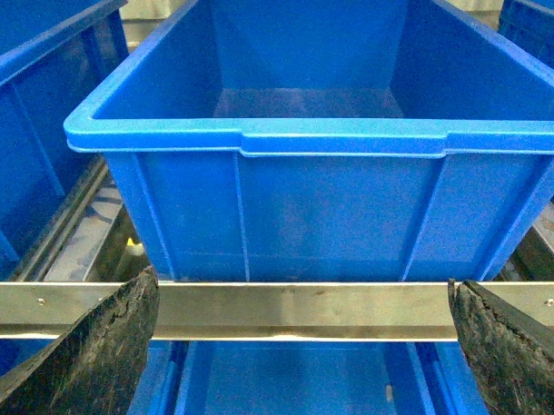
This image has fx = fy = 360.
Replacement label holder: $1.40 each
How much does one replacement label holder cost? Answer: $1.40
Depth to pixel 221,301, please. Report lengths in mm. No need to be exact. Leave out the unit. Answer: 311
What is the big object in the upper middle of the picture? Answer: An empty blue plastic bin
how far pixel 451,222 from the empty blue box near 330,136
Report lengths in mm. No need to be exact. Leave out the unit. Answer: 131
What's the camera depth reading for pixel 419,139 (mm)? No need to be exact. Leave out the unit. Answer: 209
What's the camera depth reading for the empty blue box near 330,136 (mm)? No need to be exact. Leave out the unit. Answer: 207
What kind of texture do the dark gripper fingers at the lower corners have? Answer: Fine ridges or lines
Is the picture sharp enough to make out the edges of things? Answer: Yes, the main edges are clear, though the image looks a little grainy and over-processed.
